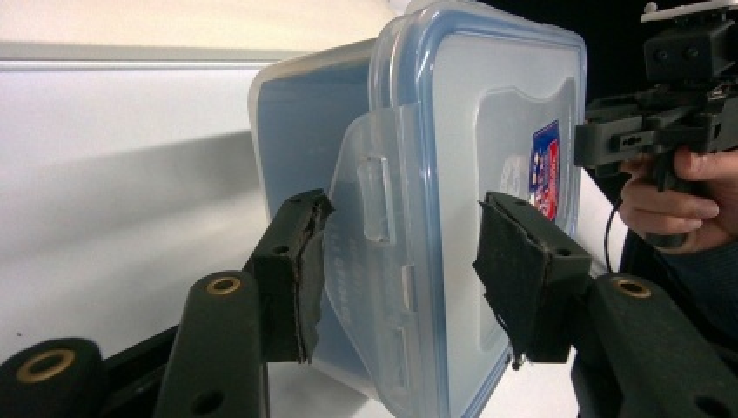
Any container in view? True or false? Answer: true
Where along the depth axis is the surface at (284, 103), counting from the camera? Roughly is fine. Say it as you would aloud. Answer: thirteen centimetres
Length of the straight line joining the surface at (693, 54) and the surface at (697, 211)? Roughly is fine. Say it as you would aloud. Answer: ten centimetres
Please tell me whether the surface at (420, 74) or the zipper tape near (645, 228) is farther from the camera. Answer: zipper tape not found
